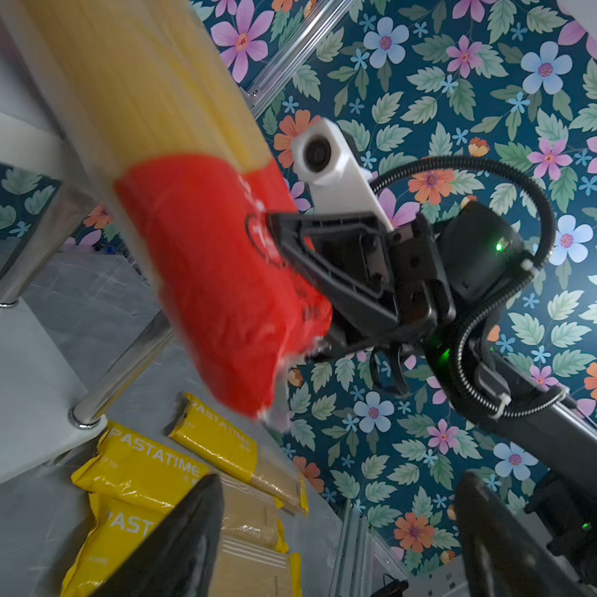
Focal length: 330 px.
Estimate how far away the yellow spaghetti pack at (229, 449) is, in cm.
56.8
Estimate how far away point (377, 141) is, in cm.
67.4
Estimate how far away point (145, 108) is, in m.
0.13
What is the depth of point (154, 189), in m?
0.12
